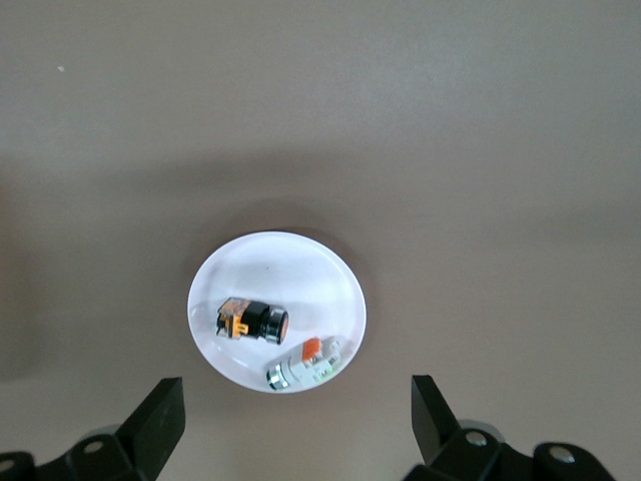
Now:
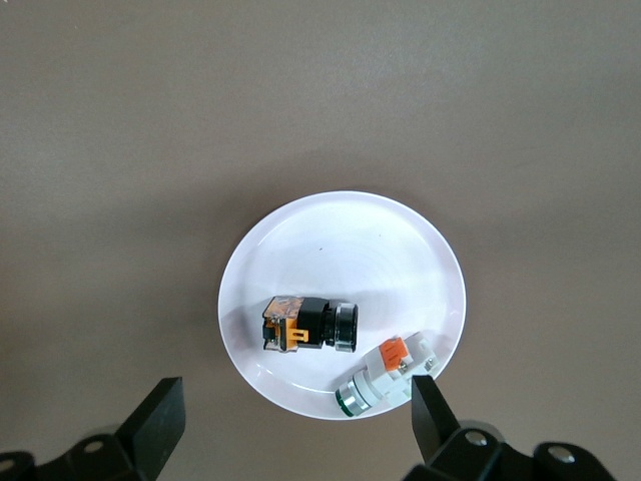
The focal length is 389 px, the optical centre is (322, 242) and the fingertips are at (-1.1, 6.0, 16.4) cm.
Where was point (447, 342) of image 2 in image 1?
[351, 346]
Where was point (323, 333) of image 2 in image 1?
[258, 329]
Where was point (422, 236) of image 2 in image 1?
[341, 270]
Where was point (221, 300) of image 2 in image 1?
[191, 295]
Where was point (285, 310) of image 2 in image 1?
[235, 309]
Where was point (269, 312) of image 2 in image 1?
[223, 309]
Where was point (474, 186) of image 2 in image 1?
[382, 238]
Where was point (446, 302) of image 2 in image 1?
[354, 317]
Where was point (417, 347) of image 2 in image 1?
[328, 346]
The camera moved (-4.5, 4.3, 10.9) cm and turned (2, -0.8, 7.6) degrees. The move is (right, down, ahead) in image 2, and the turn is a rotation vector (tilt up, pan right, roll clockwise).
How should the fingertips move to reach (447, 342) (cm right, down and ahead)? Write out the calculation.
Same point in image 1: (351, 346)
Lens distortion: small
Corrected for the turn = (351, 346) rotated by (-2, 0.8, -7.6) degrees = (371, 356)
Parallax in x = 371 - 447 = -76 px
Pixels from centre = 371 - 322 = 49 px
Depth = (focal length * move right - pixels from centre * move ahead) / parallax = (389 * (-4.5) - 49 * 10.9) / (-76) = (-1750.5 - 534.1) / (-76) = -2284.6 / (-76) = 30.1 cm
Right of the camera = (x - centre x) * depth / focal length = (447 - 322) * 30.1 / 389 = 9.7 cm
Down from the camera = (y - centre y) * depth / focal length = (342 - 242) * 30.1 / 389 = 7.7 cm
Offset = (right, down, depth) - fingertips = (9.7, 7.7, 30.1) - (-1.1, 6.0, 16.4) = (10.8, 1.7, 13.7) cm
Between the fingers? no
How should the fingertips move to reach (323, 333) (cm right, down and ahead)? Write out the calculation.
Same point in image 1: (258, 329)
Lens distortion: small
Corrected for the turn = (258, 329) rotated by (-2, 0.8, -7.6) degrees = (276, 351)
Parallax in x = 276 - 323 = -47 px
Pixels from centre = 276 - 322 = -46 px
Depth = (focal length * move right - pixels from centre * move ahead) / parallax = (389 * (-4.5) - (-46) * 10.9) / (-47) = (-1750.5 - (-501.4)) / (-47) = -1249.1 / (-47) = 26.6 cm
Right of the camera = (x - centre x) * depth / focal length = (323 - 322) * 26.6 / 389 = 0.1 cm
Down from the camera = (y - centre y) * depth / focal length = (333 - 242) * 26.6 / 389 = 6.2 cm
Offset = (right, down, depth) - fingertips = (0.1, 6.2, 26.6) - (-1.1, 6.0, 16.4) = (1.2, 0.2, 10.2) cm
Between the fingers? no
